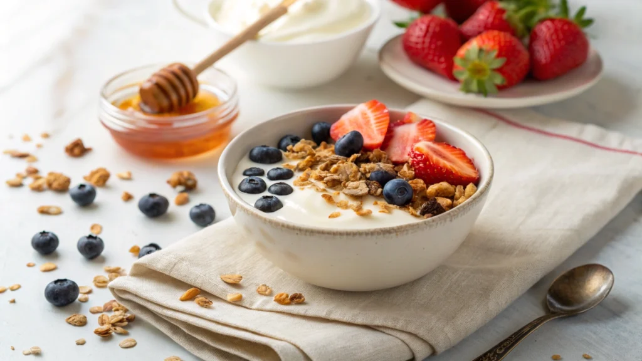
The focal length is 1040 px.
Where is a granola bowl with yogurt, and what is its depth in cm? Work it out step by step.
Location: (355, 192)
Opposite edges: (224, 190), (486, 195)
Apparent span = sqrt((486 - 224)^2 + (195 - 190)^2) = 262 px
Actual span ≈ 13.0 cm
Depth = focal length * actual span / apparent span = 1040 * 13.0 / 262 = 51.6 cm
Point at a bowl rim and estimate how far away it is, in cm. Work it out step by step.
Location: (355, 231)
Opposite edges: (219, 181), (486, 190)
Apparent span = sqrt((486 - 219)^2 + (190 - 181)^2) = 267 px
Actual span ≈ 12.6 cm
Depth = focal length * actual span / apparent span = 1040 * 12.6 / 267 = 49.1 cm
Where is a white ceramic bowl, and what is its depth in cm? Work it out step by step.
Location: (353, 245)
Opposite edges: (228, 201), (466, 234)
Apparent span = sqrt((466 - 228)^2 + (234 - 201)^2) = 240 px
Actual span ≈ 11.5 cm
Depth = focal length * actual span / apparent span = 1040 * 11.5 / 240 = 49.8 cm
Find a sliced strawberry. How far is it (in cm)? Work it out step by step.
Location: (442, 163)
Opposite edges: (410, 153), (479, 175)
Apparent span = sqrt((479 - 410)^2 + (175 - 153)^2) = 72 px
Actual span ≈ 3.7 cm
Depth = focal length * actual span / apparent span = 1040 * 3.7 / 72 = 53.4 cm
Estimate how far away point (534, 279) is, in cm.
52.5
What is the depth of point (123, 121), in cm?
66.0
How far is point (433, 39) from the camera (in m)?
0.718
